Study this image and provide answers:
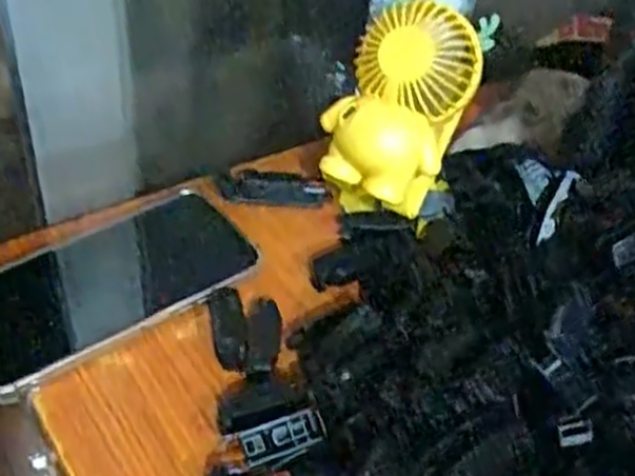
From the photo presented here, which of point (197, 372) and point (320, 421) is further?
point (197, 372)

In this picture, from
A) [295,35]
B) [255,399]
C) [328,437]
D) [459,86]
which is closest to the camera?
[328,437]

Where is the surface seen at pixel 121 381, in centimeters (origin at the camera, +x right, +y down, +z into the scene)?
(-10.1, 7.4, 41.5)

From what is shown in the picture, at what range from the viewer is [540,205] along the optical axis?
1.513 ft

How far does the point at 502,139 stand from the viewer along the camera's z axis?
567mm

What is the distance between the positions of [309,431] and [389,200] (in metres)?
0.141

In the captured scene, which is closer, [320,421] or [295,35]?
[320,421]

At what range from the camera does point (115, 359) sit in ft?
1.383

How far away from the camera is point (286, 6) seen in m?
0.625

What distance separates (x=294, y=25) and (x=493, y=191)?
0.244 metres

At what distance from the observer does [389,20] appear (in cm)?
43.2

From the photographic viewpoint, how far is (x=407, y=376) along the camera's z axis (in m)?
0.392

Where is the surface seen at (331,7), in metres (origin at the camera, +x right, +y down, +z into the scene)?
(0.011, -0.192, 0.683)

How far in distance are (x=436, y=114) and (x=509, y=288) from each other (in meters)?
0.103

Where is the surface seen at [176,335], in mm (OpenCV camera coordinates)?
(-77, 53, 439)

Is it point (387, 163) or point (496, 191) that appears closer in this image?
point (387, 163)

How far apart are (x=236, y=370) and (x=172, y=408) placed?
0.040 metres

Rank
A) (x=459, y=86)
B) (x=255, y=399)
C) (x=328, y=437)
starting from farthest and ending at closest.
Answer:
(x=459, y=86)
(x=255, y=399)
(x=328, y=437)

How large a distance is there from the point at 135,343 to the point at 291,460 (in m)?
0.111

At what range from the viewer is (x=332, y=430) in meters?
0.377

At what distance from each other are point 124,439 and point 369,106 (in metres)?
0.213

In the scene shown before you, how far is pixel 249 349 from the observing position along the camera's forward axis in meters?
0.433

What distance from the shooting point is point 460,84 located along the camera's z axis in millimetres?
453
